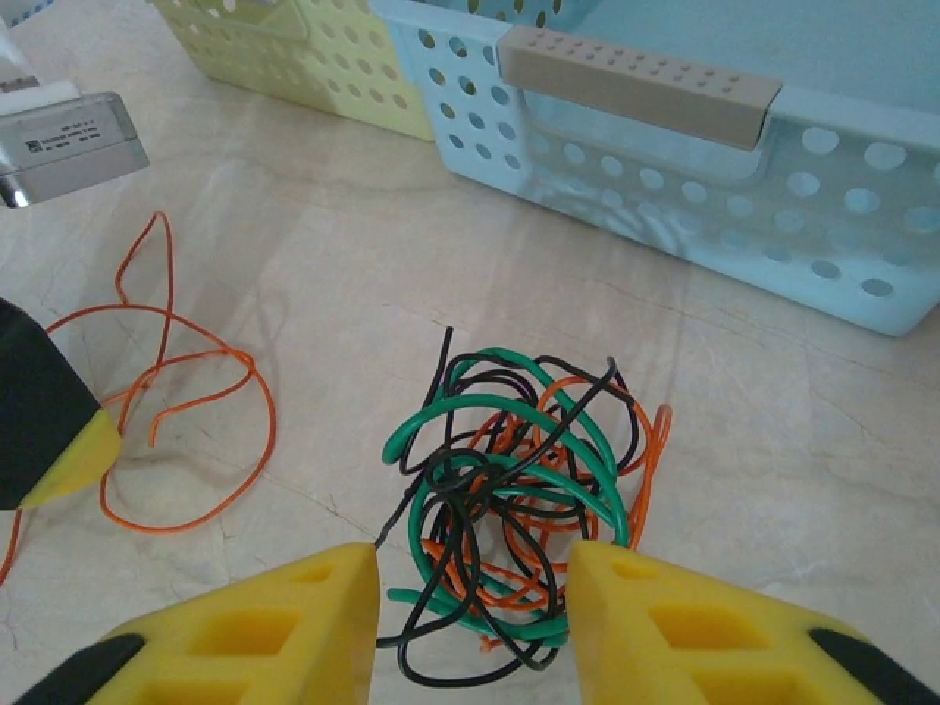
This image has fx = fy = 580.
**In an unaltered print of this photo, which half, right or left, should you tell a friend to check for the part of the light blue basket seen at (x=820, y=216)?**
Right.

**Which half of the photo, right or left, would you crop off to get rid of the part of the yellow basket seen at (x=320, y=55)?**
Left.

